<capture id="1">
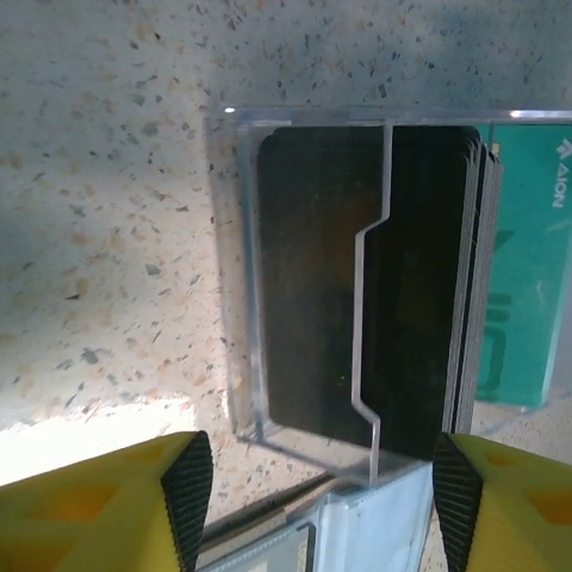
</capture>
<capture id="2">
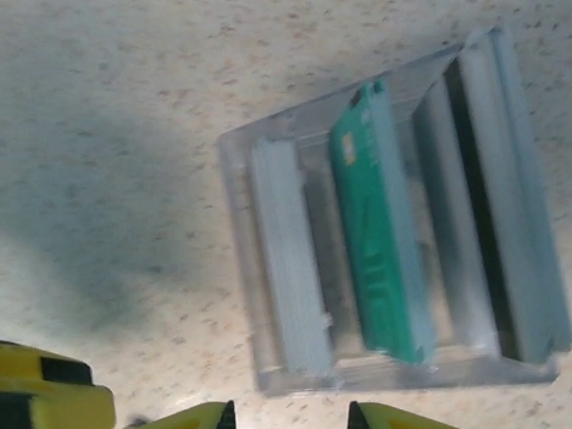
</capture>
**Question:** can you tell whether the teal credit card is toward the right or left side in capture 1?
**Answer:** right

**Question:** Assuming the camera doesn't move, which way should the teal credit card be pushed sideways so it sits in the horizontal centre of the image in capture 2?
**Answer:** left

